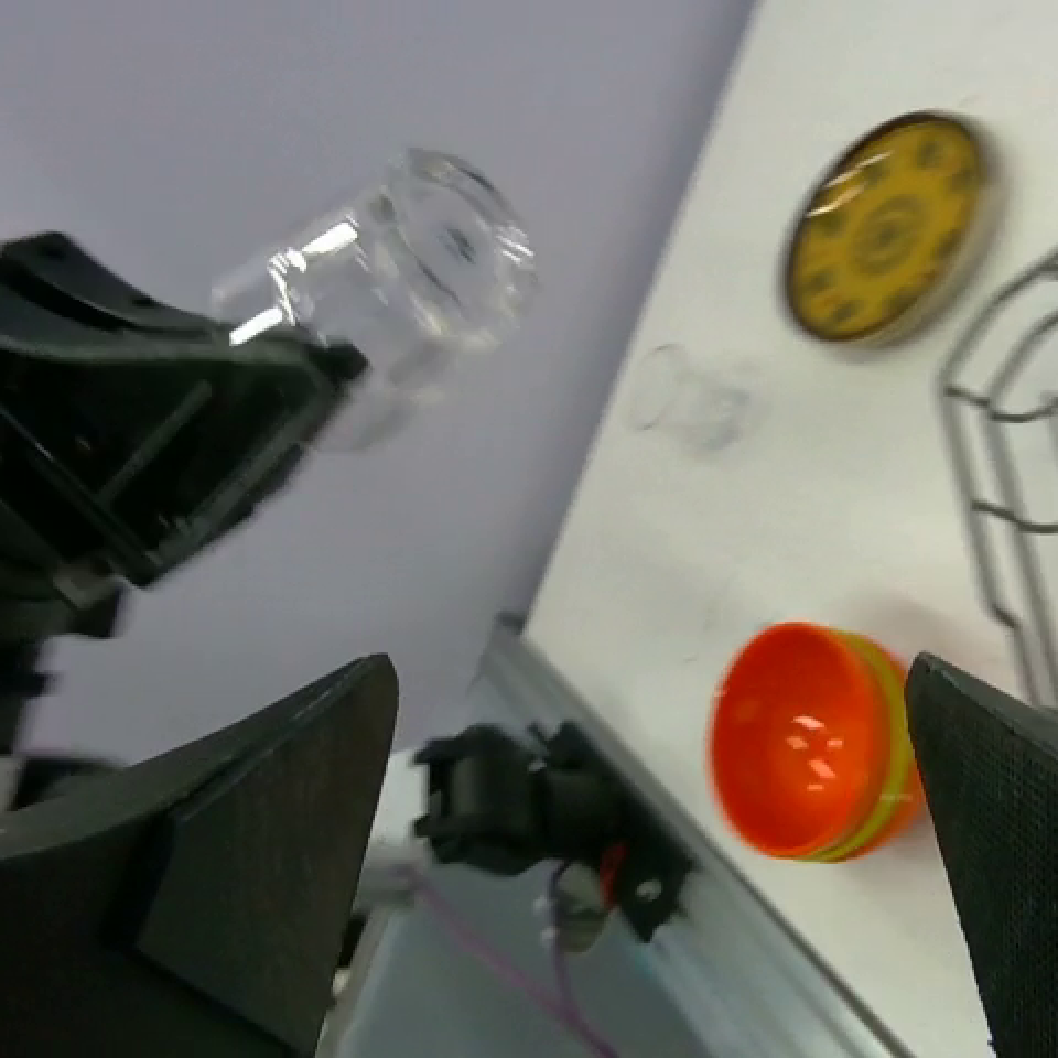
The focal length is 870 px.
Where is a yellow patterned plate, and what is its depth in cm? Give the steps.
Position in the image: (889, 230)
Edge pixels: (832, 341), (944, 116)
Apparent span = √((944 - 832)² + (341 - 116)²) = 251 px
True span ≈ 14.5 cm
Depth = focal length × true span / apparent span = 870 × 14.5 / 251 = 50.3 cm
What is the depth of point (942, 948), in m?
0.41
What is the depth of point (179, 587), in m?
0.73
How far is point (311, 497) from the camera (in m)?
0.76
